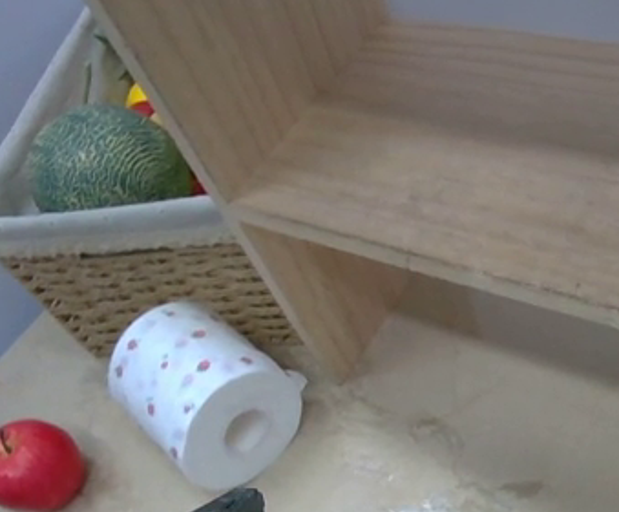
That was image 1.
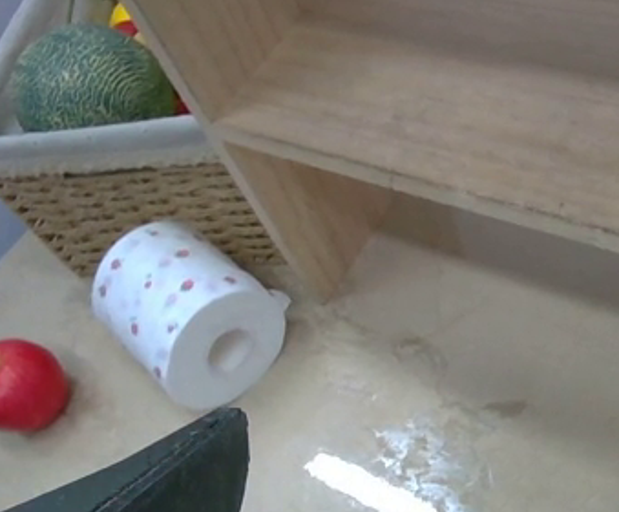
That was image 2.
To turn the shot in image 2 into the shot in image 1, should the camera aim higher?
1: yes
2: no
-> 1
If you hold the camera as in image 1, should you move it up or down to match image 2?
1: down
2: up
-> 1
